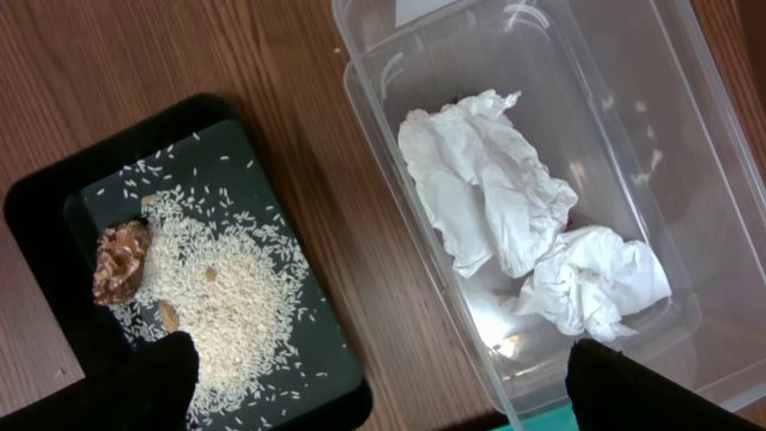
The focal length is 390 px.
Q1. How far do I shift left or right to line up with the black tray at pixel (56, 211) (inches)?
A1. left: 10.4 inches

Q2. Can you tell how far the black tray is from the camera (inches)?
A2. 12.2 inches

